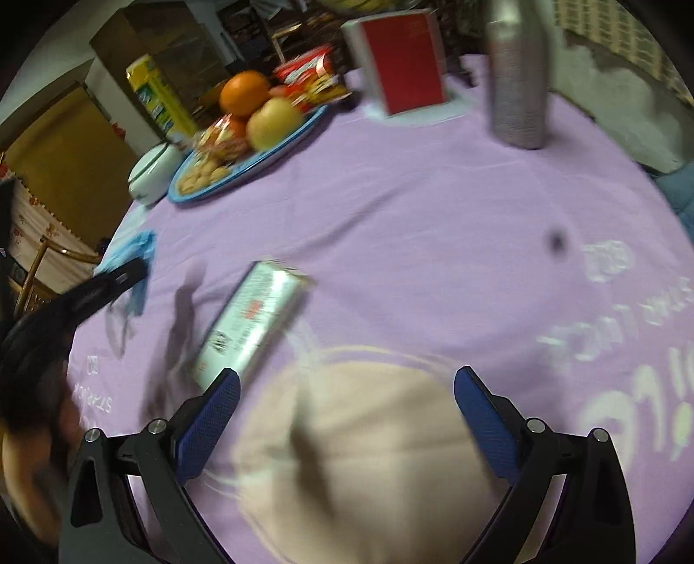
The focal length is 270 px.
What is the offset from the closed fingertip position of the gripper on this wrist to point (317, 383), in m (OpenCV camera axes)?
(-0.020, 0.016, 0.025)

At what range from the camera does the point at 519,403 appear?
114 millimetres

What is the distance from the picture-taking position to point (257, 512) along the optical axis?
0.398ft

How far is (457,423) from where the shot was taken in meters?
0.12

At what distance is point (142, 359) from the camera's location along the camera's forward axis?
215mm

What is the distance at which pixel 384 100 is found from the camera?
0.890ft

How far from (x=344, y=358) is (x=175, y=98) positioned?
0.59m

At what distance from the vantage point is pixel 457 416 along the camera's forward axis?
122 millimetres

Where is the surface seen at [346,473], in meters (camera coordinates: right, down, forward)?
(-0.001, 0.098, 0.124)

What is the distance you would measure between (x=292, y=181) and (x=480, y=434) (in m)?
0.28

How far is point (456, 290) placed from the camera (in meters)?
0.16

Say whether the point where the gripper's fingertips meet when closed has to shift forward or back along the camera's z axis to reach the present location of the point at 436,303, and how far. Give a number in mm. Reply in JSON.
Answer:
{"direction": "forward", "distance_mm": 27}

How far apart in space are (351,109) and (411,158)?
188 millimetres

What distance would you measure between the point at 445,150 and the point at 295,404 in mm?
257

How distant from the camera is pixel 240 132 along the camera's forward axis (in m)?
0.30

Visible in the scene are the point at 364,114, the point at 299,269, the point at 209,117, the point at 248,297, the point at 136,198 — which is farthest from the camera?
the point at 209,117

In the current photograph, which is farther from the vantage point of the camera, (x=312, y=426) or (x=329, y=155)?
(x=329, y=155)

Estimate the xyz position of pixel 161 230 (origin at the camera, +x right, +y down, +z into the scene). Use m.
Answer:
(-0.293, -0.104, 0.334)

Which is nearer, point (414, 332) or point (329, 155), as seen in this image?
point (414, 332)

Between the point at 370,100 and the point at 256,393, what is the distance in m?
0.40

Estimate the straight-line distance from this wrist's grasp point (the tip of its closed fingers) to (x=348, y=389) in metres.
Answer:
0.03

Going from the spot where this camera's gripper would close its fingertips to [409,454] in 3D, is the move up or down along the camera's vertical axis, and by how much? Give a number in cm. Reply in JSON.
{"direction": "down", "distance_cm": 4.7}

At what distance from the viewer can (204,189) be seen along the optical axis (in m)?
0.29

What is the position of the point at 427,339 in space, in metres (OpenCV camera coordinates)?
(0.046, 0.025, 0.148)

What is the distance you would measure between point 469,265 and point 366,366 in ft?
0.30

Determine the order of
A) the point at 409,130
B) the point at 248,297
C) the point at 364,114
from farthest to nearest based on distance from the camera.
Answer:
the point at 364,114, the point at 409,130, the point at 248,297
